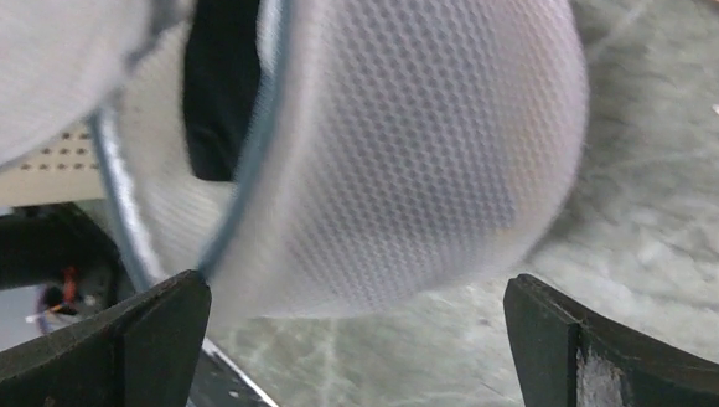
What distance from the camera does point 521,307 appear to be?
131mm

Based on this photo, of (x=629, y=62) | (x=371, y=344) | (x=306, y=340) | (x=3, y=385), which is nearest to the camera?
(x=3, y=385)

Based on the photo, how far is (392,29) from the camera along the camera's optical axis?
12.2 centimetres

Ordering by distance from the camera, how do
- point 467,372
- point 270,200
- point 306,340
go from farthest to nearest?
point 306,340, point 467,372, point 270,200

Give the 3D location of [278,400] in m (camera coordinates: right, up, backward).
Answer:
(-0.053, -0.127, -0.347)

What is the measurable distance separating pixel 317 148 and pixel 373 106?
1.6 cm

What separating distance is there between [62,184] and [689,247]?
348mm

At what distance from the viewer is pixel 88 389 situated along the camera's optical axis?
0.289 feet

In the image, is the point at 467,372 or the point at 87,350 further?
the point at 467,372

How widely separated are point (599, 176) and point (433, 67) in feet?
0.388

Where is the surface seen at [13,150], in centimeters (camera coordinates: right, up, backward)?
(-12.0, 1.8, -18.9)

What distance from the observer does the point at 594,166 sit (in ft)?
0.706

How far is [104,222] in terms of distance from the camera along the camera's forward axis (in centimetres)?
47.7

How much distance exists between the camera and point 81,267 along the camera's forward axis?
1.624 feet

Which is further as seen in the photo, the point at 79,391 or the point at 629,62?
the point at 629,62

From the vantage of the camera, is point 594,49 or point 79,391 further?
point 594,49

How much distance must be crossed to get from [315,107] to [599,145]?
0.141m

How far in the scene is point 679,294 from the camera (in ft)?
0.650

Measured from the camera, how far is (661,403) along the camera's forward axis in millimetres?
66

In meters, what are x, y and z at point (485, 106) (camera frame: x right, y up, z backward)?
(0.033, 0.026, -0.141)

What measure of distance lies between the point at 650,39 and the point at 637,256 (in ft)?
0.273

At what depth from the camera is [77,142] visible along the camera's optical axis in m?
0.336

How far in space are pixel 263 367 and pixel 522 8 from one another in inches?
11.27
